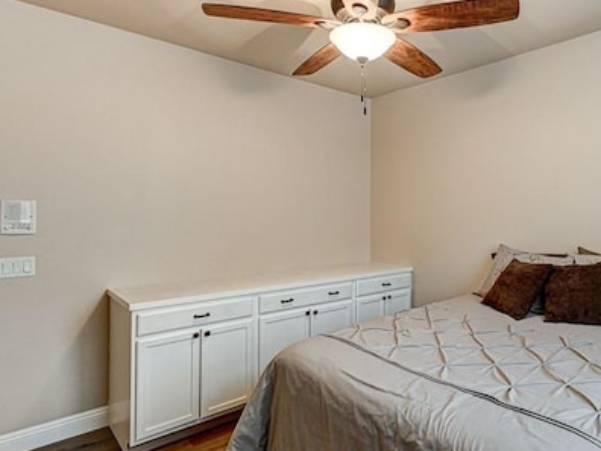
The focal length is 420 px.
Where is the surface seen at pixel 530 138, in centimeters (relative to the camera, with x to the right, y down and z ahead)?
(174, -66, 288)

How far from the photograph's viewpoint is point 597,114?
2.49 m

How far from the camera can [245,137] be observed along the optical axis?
11.6 ft

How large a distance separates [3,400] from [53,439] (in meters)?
0.38

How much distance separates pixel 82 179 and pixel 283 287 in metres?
1.45

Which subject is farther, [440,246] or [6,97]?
[440,246]

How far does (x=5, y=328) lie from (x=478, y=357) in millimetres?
2641

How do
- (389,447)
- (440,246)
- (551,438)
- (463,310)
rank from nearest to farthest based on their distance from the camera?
(551,438) → (389,447) → (463,310) → (440,246)

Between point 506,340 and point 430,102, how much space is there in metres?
2.45

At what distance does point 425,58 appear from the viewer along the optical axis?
2.27 m

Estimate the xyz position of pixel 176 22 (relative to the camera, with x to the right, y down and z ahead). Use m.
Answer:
(-0.76, -1.30, 2.82)

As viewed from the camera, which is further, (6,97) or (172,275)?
(172,275)

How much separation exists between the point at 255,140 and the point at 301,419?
2.41 m

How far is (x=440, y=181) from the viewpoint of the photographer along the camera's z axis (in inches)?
141

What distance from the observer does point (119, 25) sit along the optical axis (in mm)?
2945

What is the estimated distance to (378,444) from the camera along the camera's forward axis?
139cm

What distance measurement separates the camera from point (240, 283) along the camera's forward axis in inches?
127

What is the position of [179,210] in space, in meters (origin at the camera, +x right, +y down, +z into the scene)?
(-0.85, -0.11, 3.26)

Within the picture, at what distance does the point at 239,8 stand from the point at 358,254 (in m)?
2.82

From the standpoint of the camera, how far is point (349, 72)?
3.54m

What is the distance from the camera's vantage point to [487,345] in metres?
1.84

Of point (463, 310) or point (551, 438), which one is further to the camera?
point (463, 310)

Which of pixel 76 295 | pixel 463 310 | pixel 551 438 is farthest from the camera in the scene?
pixel 76 295
